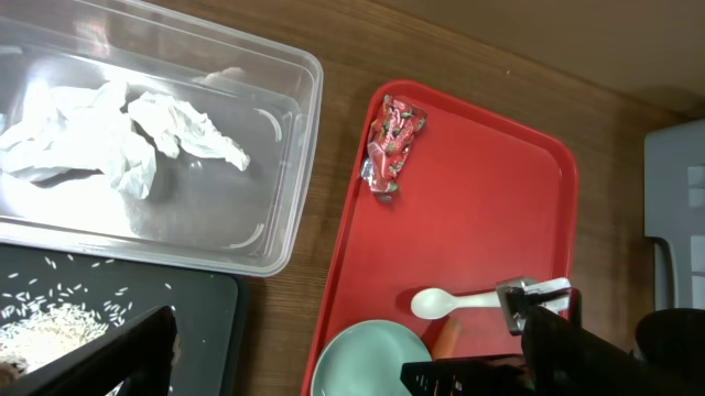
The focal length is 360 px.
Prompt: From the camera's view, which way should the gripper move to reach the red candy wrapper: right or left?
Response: Right.

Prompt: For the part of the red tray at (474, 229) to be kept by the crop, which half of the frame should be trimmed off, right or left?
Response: Left.

